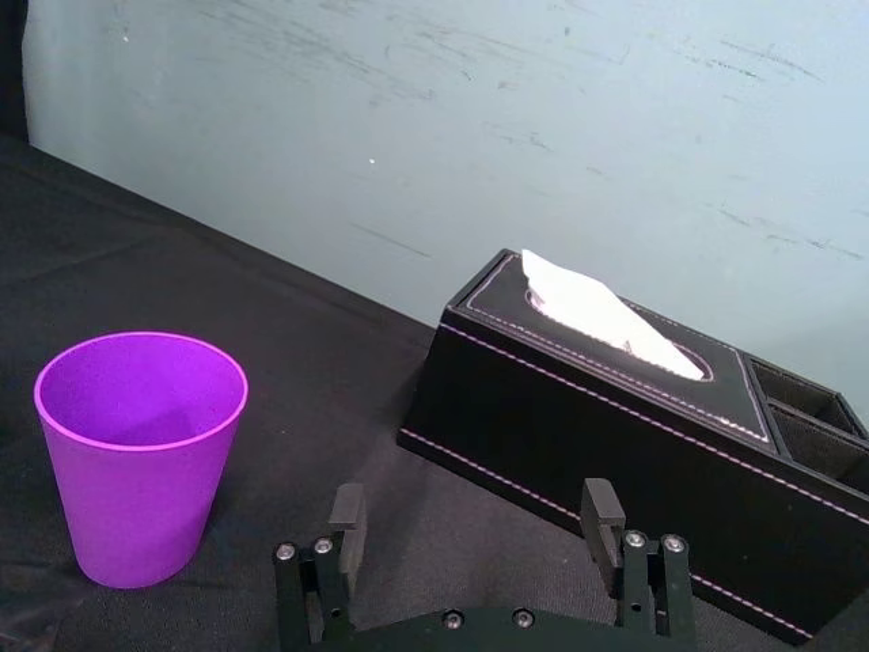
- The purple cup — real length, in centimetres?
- Approx. 9.4 cm
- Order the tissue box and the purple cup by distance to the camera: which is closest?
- The purple cup
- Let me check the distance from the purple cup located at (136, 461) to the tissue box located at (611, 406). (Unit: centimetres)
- Approx. 20.1 cm
